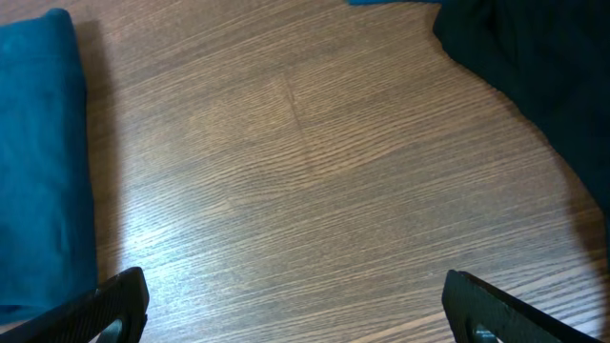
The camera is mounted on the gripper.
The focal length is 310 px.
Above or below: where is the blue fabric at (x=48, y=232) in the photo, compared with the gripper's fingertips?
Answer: Above
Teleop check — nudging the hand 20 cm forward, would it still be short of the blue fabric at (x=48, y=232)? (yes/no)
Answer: No
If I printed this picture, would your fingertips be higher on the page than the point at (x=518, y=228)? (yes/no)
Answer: No
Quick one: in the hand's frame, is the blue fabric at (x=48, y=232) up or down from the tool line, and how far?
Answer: Down by 7.6 cm
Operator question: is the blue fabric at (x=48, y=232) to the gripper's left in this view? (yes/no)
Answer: Yes
